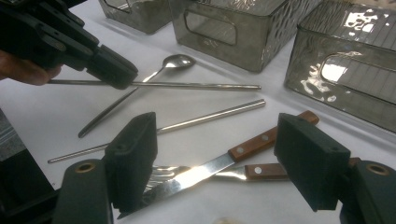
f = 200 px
| closer: the surface at (153, 68) or the surface at (340, 160) | surface at (340, 160) |
| the surface at (368, 85) or the steel knife near (220, 162) in front | steel knife near (220, 162) |
| depth reading for the surface at (65, 99) (cm) | 27 |
| the surface at (160, 212) camera range (cm) | 17 |
| the surface at (113, 188)/the surface at (105, 27) farther from lens | surface at (105, 27) |
